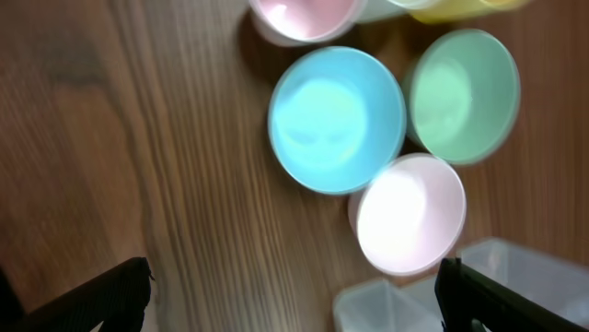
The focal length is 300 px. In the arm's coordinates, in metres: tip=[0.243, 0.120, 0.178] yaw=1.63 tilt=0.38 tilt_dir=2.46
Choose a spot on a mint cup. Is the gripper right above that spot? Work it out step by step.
Mint cup: at (461, 84)
Spot straight below the gripper: (239, 166)
Gap right in the image ≈ 0.239 m
Gap up in the image ≈ 0.083 m
Image right, in the arm's axes = (cos(yaw), sin(yaw)) = (cos(1.63), sin(1.63)) = (-0.059, 0.998)
Image up, in the arm's axes = (-sin(yaw), cos(yaw)) = (-0.998, -0.059)
Move = gap right × image right + gap up × image up = 0.239 × (-0.059, 0.998) + 0.083 × (-0.998, -0.059) = (-0.097, 0.234) m
Goal = tip + move = (0.243, 0.120) + (-0.097, 0.234) = (0.146, 0.354) m
Distance to move = √((-0.097)² + 0.234²) = 0.253 m
Lined up (within 0.02 m)? 0.253 ≥ 0.02, so no
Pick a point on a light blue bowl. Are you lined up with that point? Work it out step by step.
Light blue bowl: at (336, 118)
Spot straight below the gripper: (239, 166)
Gap right in the image ≈ 0.094 m
Gap up in the image ≈ 0.046 m
Image right, in the arm's axes = (cos(yaw), sin(yaw)) = (cos(1.63), sin(1.63)) = (-0.059, 0.998)
Image up, in the arm's axes = (-sin(yaw), cos(yaw)) = (-0.998, -0.059)
Move = gap right × image right + gap up × image up = 0.094 × (-0.059, 0.998) + 0.046 × (-0.998, -0.059) = (-0.051, 0.091) m
Goal = tip + move = (0.243, 0.120) + (-0.051, 0.091) = (0.192, 0.211) m
Distance to move = √((-0.051)² + 0.091²) = 0.104 m
Lined up (within 0.02 m)? 0.104 ≥ 0.02, so no
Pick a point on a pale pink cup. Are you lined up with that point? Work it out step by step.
Pale pink cup: at (293, 22)
Spot straight below the gripper: (239, 166)
Gap right in the image ≈ 0.049 m
Gap up in the image ≈ 0.129 m
Image right, in the arm's axes = (cos(yaw), sin(yaw)) = (cos(1.63), sin(1.63)) = (-0.059, 0.998)
Image up, in the arm's axes = (-sin(yaw), cos(yaw)) = (-0.998, -0.059)
Move = gap right × image right + gap up × image up = 0.049 × (-0.059, 0.998) + 0.129 × (-0.998, -0.059) = (-0.132, 0.041) m
Goal = tip + move = (0.243, 0.120) + (-0.132, 0.041) = (0.111, 0.161) m
Distance to move = √((-0.132)² + 0.041²) = 0.138 m
Lined up (within 0.02 m)? 0.138 ≥ 0.02, so no
